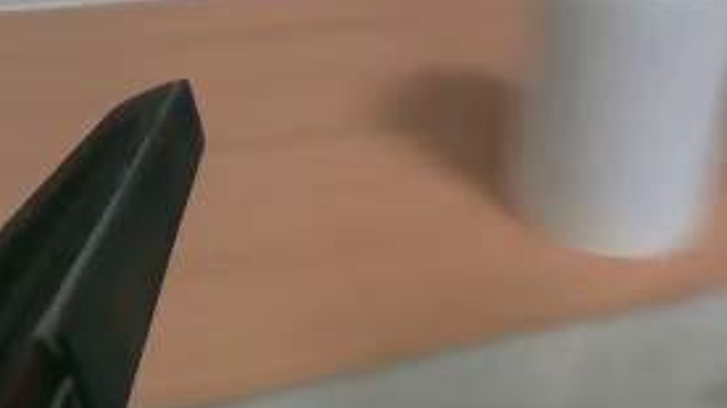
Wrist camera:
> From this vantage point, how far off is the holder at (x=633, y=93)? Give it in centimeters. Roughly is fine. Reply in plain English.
Approximately 52cm.
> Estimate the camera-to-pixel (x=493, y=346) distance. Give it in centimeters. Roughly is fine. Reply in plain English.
It's about 57cm away.
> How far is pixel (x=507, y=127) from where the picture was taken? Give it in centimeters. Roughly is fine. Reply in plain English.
Estimated at 73cm.
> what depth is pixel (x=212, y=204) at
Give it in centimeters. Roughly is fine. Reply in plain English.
Roughly 64cm from the viewpoint.
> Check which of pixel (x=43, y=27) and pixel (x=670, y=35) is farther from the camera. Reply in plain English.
Pixel (x=43, y=27), it's more distant.
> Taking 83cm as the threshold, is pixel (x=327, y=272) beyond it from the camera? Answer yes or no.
No.
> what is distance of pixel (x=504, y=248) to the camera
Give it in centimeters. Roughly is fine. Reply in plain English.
60cm or so.
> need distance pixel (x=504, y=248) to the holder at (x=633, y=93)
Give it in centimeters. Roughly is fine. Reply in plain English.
Straight line: 15cm.
